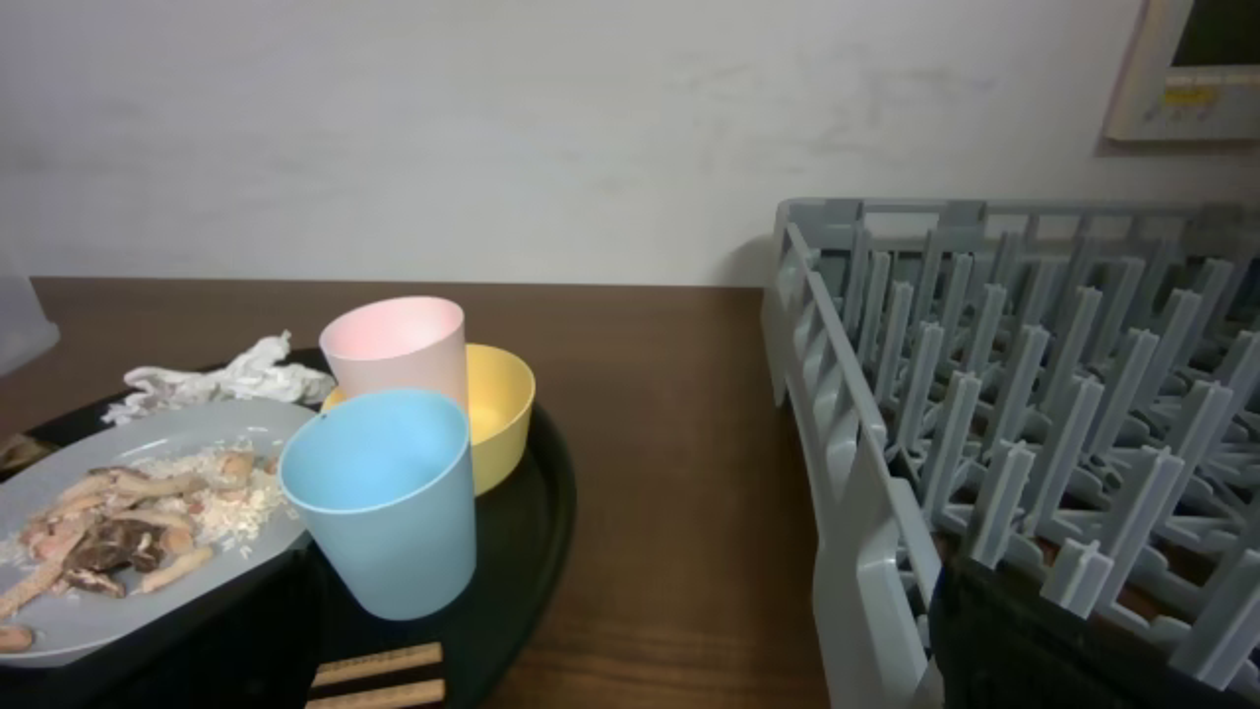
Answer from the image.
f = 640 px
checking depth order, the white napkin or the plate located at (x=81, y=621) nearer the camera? The plate
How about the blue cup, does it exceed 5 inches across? No
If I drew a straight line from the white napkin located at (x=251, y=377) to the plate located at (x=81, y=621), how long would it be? 7.1 inches
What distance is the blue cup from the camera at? 11.9 inches
